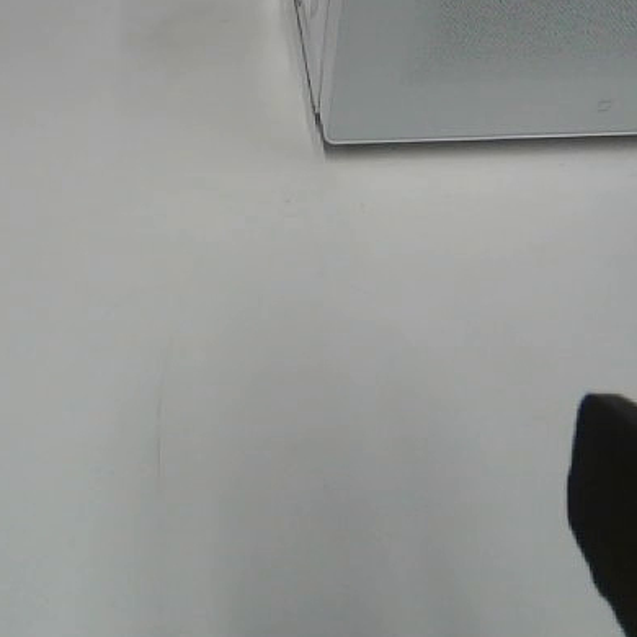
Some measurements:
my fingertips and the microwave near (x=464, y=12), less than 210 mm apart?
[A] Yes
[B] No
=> B
